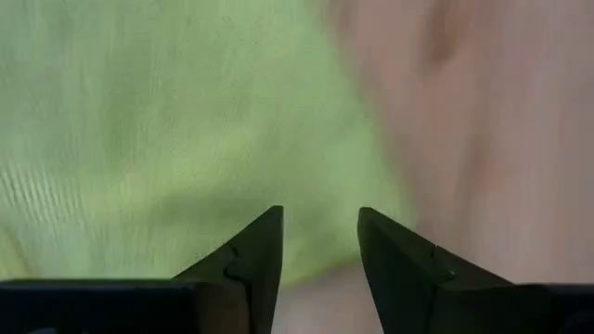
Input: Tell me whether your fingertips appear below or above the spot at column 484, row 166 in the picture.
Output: In the picture, the fingertips are below the spot at column 484, row 166.
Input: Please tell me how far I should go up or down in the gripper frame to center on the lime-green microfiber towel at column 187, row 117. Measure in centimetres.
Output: You'd move 3.4 centimetres up.
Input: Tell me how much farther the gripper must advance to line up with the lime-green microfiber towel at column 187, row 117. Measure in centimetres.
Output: Around 2.4 centimetres forward.
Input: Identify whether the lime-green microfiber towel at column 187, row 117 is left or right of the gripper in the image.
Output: Left, that's it.
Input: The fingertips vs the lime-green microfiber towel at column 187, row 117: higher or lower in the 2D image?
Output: In the 2D image, the fingertips appear lower than the lime-green microfiber towel at column 187, row 117.
